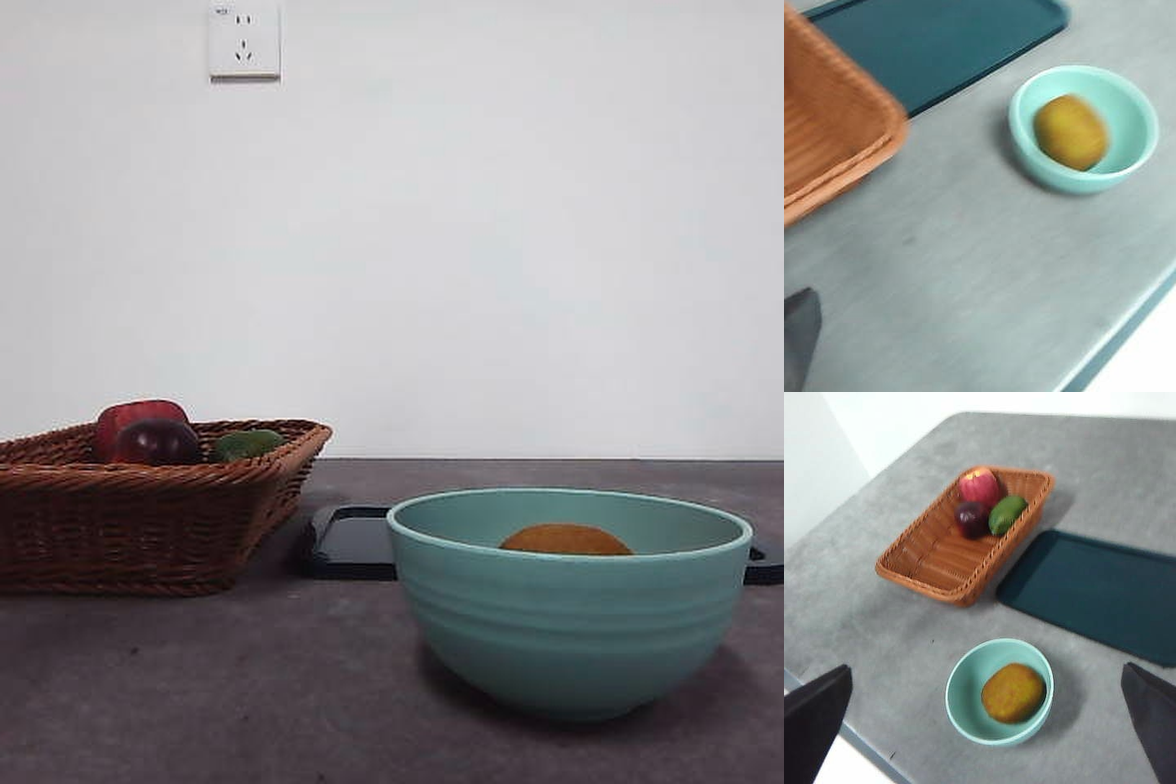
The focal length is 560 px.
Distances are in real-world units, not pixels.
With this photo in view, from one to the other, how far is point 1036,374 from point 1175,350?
0.107 metres

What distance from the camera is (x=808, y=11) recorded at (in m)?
0.563

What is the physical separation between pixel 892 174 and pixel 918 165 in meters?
0.023

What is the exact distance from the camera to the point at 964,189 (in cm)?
46.9

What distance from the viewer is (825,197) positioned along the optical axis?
388 millimetres

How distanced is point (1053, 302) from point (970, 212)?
98 millimetres

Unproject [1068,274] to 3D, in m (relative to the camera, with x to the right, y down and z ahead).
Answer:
(0.068, 0.061, 0.433)

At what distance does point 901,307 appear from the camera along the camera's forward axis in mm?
408

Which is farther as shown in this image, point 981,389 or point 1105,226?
point 1105,226

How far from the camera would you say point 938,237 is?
44.2 cm

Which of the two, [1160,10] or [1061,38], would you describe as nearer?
[1061,38]

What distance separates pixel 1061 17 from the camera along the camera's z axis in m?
0.592

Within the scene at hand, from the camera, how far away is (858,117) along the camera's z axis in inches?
17.58

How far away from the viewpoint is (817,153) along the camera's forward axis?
1.525 feet

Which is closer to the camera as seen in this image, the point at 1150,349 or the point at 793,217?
the point at 793,217

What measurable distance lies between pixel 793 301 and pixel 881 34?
0.478 meters

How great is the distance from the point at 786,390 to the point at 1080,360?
0.314 m

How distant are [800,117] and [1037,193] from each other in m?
0.209

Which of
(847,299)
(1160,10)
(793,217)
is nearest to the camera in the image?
(793,217)

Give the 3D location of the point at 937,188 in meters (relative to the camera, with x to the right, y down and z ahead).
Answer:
(-0.035, -0.007, 0.467)

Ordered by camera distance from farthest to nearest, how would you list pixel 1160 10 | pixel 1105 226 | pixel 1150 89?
pixel 1160 10 > pixel 1150 89 > pixel 1105 226

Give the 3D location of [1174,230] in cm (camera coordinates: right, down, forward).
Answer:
(16.4, 3.0, 46.3)

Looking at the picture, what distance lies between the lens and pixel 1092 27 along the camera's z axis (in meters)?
0.599
